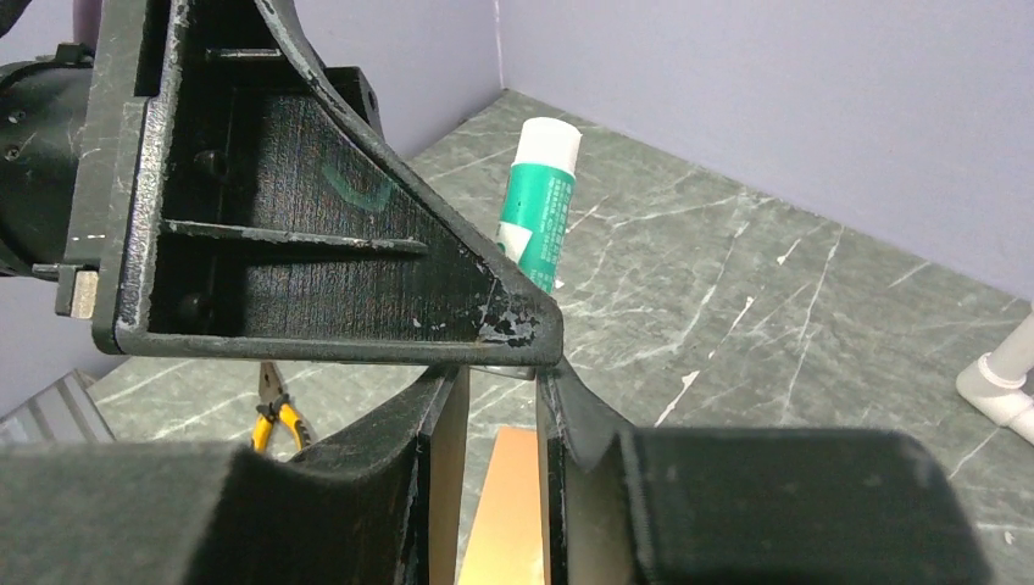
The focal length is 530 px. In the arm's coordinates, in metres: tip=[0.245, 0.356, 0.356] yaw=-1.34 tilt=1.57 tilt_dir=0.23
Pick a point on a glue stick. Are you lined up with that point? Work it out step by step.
Glue stick: at (533, 218)
Going straight down, the gripper lands at: (506, 356)
Offset right in the picture: about 0.010 m
Offset up in the picture: about 0.026 m
Picture right, in the arm's axes = (cos(yaw), sin(yaw)) = (cos(-1.34), sin(-1.34)) = (0.229, -0.973)
Picture up, in the arm's axes = (-sin(yaw), cos(yaw)) = (0.973, 0.229)
Move = offset right * picture right + offset up * picture up = 0.010 * (0.229, -0.973) + 0.026 * (0.973, 0.229) = (0.028, -0.004) m
New position = tip + move = (0.245, 0.356) + (0.028, -0.004) = (0.273, 0.352) m
Distance to move = sqrt(0.028^2 + (-0.004)^2) = 0.028 m
Lined up (within 0.02 m)? 0.028 >= 0.02, so no
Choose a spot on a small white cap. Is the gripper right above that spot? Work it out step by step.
Small white cap: at (550, 139)
Going straight down, the gripper lands at: (506, 356)
Offset right in the picture: about 0.017 m
Offset up in the picture: about 0.046 m
Picture right, in the arm's axes = (cos(yaw), sin(yaw)) = (cos(-1.34), sin(-1.34)) = (0.229, -0.973)
Picture up, in the arm's axes = (-sin(yaw), cos(yaw)) = (0.973, 0.229)
Move = offset right * picture right + offset up * picture up = 0.017 * (0.229, -0.973) + 0.046 * (0.973, 0.229) = (0.049, -0.006) m
New position = tip + move = (0.245, 0.356) + (0.049, -0.006) = (0.294, 0.350) m
Distance to move = sqrt(0.049^2 + (-0.006)^2) = 0.049 m
Lined up (within 0.02 m)? 0.049 >= 0.02, so no
